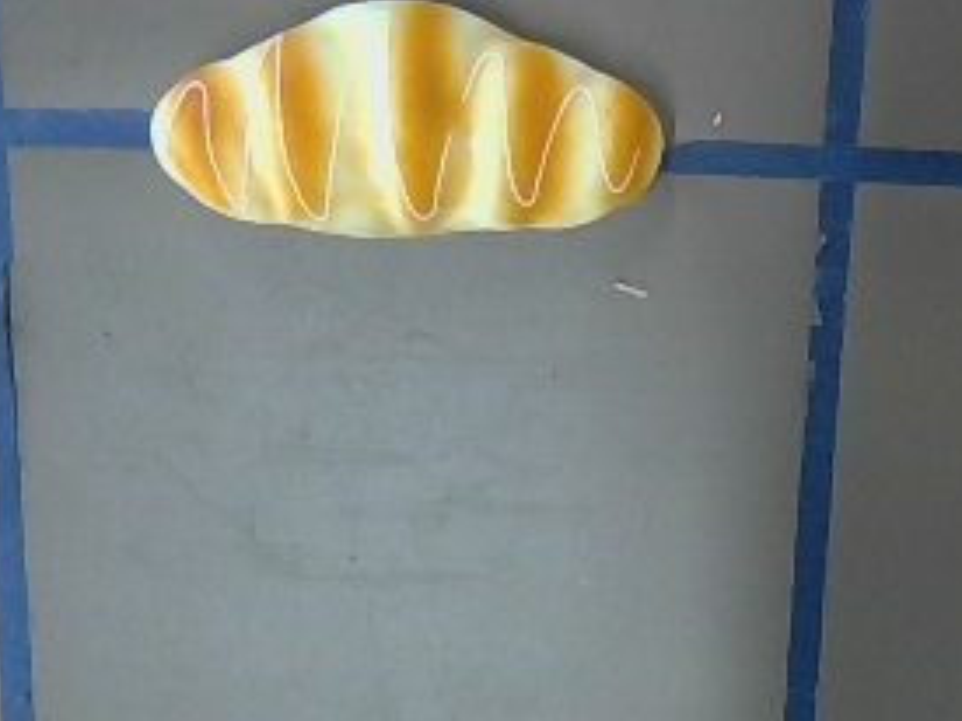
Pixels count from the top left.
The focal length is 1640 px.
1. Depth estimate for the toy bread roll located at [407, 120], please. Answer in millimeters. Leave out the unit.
420
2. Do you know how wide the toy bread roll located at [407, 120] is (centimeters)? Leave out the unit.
6.0
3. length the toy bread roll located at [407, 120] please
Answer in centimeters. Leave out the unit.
13.3
